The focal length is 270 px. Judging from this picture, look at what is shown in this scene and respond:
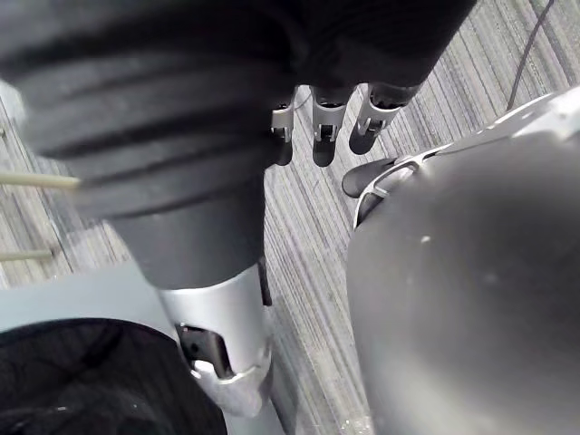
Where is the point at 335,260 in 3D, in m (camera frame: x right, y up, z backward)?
(0.116, -0.075, -0.596)

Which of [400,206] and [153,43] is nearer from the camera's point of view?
[153,43]

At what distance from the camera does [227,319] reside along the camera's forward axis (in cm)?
6.1

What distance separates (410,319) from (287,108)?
0.11 metres

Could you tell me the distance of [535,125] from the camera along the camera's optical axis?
0.14 m

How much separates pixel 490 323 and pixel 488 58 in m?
0.63

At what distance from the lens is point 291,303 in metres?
0.63

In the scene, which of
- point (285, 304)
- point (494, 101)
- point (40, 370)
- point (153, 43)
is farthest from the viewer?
point (285, 304)

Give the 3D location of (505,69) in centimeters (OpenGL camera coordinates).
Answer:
(39.4, 27.6, -48.1)

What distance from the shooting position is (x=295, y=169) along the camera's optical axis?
23.89 inches

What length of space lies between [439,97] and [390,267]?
559 mm

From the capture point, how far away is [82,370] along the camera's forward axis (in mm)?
351

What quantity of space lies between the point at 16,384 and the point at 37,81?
1.339 feet

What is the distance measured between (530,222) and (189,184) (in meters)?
0.08

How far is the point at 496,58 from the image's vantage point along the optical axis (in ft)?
1.59

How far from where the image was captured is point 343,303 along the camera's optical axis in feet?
1.97

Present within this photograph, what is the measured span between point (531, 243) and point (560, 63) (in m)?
0.63

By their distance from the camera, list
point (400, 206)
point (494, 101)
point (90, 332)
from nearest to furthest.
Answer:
1. point (400, 206)
2. point (90, 332)
3. point (494, 101)

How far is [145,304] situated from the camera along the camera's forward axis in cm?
46.8

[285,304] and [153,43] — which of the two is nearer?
[153,43]

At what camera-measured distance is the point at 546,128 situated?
0.12m

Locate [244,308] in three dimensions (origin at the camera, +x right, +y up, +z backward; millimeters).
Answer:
(-9, -19, -63)

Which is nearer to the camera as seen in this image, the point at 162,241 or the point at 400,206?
the point at 162,241
